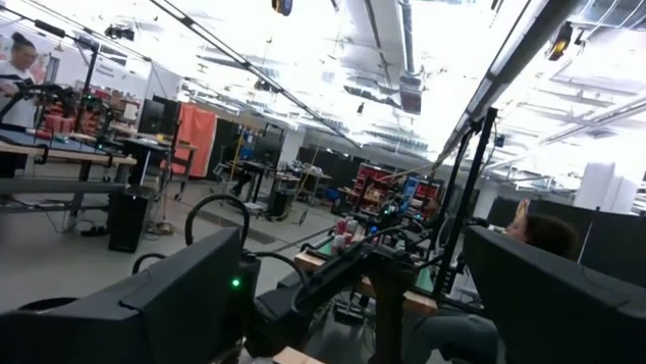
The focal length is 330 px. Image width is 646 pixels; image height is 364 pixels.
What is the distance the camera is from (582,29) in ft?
9.744

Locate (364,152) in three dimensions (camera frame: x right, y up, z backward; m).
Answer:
(0.740, 0.526, -5.910)

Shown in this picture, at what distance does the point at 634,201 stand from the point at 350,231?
13.453ft

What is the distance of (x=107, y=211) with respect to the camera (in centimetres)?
345.3

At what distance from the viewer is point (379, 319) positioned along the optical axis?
23.52 inches

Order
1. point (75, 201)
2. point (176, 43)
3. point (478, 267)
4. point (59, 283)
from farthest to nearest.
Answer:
point (176, 43) → point (75, 201) → point (59, 283) → point (478, 267)

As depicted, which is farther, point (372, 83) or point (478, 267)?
point (372, 83)

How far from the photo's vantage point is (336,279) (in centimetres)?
50.6

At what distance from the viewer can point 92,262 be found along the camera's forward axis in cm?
273.6

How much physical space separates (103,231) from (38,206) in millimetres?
593

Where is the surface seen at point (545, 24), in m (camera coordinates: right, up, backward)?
(1.177, 0.829, -1.725)

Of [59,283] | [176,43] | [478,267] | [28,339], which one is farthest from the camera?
[176,43]

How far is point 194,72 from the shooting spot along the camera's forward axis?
5.481 meters

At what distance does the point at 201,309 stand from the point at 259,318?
0.374 meters

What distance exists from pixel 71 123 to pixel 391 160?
14.954 ft

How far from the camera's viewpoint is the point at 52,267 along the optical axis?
2.480 meters

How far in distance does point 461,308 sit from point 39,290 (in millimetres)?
2654

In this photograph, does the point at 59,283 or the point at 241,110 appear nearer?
the point at 59,283

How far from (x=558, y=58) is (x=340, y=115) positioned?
3.279 meters

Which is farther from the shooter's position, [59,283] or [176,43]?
[176,43]

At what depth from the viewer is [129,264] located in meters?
2.882

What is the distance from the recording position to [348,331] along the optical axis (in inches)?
102.41

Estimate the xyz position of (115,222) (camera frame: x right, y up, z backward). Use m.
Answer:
(-1.994, -0.393, -3.162)
